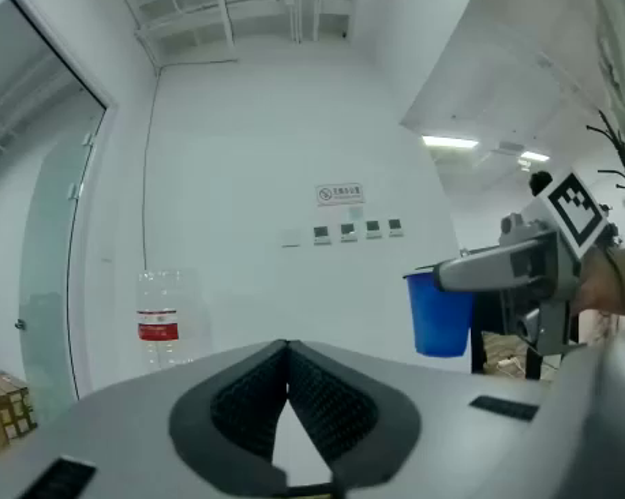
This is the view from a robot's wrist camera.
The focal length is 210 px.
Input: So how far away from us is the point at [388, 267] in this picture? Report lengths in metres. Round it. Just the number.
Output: 1.04
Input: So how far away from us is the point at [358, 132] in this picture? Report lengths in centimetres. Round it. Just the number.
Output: 117
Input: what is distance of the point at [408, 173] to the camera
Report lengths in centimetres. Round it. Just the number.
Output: 116
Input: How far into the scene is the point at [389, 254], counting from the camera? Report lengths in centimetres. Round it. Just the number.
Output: 105
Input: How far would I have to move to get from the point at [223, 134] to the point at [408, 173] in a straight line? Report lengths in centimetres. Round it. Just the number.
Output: 115
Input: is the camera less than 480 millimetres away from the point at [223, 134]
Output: No.
